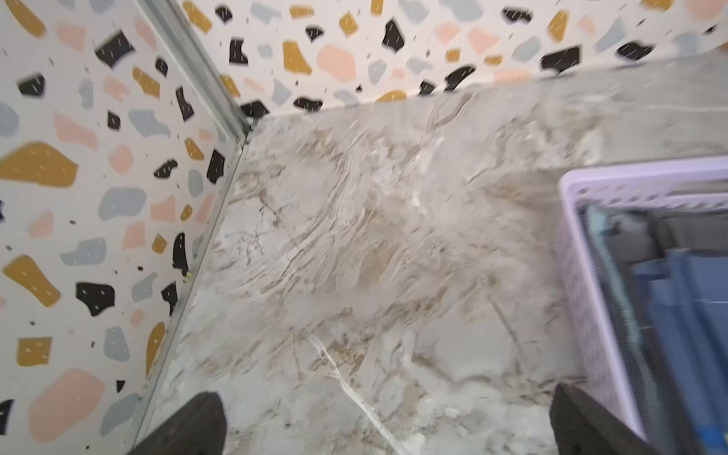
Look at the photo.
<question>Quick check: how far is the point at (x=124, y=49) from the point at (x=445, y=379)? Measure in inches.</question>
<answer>Around 19.1 inches.</answer>
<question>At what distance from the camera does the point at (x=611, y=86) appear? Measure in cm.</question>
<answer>41.9 centimetres from the camera.</answer>
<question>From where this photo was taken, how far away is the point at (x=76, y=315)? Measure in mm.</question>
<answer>357 millimetres or so.</answer>
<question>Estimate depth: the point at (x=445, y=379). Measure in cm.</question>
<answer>I'd say 29.7 centimetres.</answer>
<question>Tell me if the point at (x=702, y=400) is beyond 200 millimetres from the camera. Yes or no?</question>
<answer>Yes</answer>
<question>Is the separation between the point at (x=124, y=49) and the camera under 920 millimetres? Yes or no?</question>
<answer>Yes</answer>
